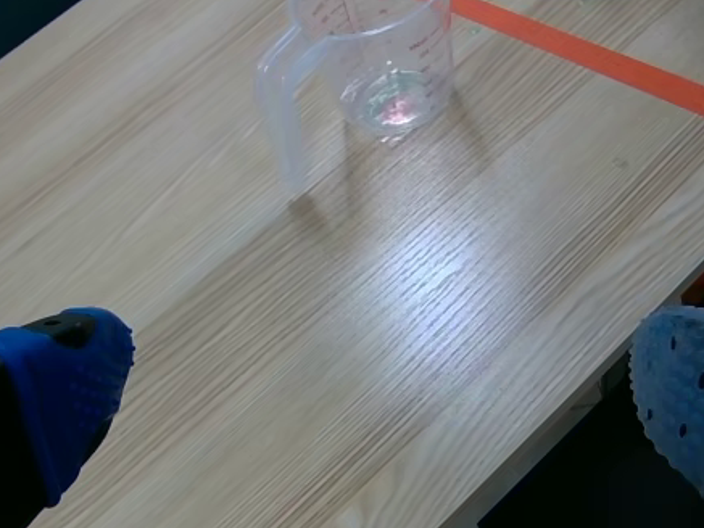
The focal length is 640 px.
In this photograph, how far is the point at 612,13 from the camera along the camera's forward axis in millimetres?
418

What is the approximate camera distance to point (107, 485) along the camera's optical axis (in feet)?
1.035

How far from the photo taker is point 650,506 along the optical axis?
0.451 meters

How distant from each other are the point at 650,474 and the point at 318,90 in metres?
0.370

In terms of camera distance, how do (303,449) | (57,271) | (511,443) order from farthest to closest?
(57,271) > (303,449) > (511,443)

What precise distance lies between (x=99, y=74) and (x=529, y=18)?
34.9 cm

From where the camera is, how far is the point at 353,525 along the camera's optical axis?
274 mm

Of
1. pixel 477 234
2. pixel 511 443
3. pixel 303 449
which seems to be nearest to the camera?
pixel 511 443

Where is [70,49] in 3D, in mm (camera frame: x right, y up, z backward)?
(-256, 195, -579)

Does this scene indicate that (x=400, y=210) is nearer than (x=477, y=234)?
No

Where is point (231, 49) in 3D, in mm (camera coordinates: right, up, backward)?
(-96, 169, -509)

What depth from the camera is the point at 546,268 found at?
1.065ft

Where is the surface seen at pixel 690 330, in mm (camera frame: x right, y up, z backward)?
(52, -10, -97)

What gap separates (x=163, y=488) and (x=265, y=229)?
6.40 inches

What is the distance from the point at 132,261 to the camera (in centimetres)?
40.4

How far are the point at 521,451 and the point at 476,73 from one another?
251 mm

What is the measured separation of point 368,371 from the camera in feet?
1.038

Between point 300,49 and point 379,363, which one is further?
point 300,49

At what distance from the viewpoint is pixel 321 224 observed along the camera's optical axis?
0.380 meters

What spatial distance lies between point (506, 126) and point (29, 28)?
0.496 meters

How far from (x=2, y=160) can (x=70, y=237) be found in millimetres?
134

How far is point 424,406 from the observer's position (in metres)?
0.298

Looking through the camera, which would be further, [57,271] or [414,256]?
[57,271]
